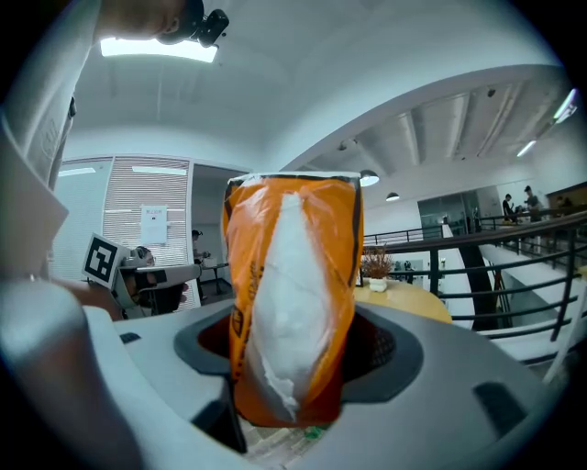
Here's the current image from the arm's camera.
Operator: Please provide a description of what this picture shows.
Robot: A wide-angle view from a gripper shows an orange and white plastic-wrapped package held close to the camera, with a bright indoor space containing a dark railing, window blinds, a yellow table and a few people in the background.
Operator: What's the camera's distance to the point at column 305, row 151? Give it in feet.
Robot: ~4.7 ft.
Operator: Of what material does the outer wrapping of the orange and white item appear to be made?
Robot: The wrapping appears to be made of plastic.
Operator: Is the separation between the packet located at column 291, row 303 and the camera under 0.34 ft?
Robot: Yes.
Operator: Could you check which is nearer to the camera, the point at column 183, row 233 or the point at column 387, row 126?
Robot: The point at column 183, row 233.
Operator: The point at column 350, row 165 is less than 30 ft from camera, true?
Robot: Yes.
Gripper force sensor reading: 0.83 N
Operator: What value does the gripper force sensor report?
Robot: The gripper force sensor reports 0.83 N.
